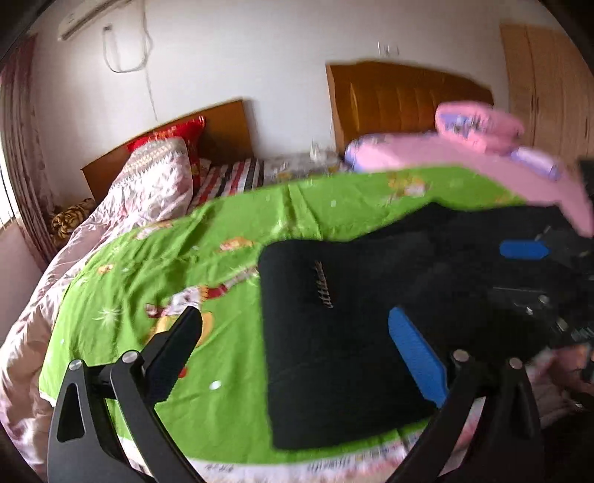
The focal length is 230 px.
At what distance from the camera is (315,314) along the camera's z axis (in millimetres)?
181

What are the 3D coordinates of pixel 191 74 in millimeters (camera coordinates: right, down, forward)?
(-710, -1159, 1118)

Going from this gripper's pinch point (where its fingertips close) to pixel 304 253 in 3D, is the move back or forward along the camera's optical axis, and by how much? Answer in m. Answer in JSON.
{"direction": "forward", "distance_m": 0.114}

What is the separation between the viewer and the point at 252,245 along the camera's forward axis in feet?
1.193

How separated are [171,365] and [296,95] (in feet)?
5.469

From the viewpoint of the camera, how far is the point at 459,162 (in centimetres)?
85.9

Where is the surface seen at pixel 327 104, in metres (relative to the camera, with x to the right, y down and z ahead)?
(0.231, -0.997, 1.412)

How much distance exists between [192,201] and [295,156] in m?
0.784

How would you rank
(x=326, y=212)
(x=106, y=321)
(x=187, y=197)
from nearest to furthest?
(x=106, y=321) < (x=326, y=212) < (x=187, y=197)

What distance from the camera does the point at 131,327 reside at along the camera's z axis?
24.4 centimetres

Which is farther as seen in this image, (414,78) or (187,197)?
(414,78)

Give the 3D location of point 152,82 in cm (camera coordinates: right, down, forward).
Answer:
(-100.4, -114.2, 107.0)

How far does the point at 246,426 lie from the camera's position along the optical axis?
0.147 metres

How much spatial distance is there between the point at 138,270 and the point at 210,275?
149mm

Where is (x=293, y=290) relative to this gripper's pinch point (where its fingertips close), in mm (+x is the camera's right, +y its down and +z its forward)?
(-2, 6, 74)

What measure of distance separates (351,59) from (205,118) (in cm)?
112.2

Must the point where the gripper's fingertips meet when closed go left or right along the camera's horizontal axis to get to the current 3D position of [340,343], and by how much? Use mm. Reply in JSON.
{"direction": "right", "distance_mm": 33}

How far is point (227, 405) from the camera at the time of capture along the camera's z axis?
6.49 inches

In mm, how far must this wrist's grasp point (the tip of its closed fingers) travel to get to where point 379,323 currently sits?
92

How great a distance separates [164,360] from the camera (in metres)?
0.073

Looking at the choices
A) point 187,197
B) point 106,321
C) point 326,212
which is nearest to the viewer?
point 106,321

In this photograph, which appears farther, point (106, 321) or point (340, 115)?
point (340, 115)

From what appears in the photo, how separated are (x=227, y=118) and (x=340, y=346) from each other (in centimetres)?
157.4

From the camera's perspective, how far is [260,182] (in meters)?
1.250

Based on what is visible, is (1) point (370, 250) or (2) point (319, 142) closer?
(1) point (370, 250)

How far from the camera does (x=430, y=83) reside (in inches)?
48.91

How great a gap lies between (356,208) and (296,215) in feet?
0.371
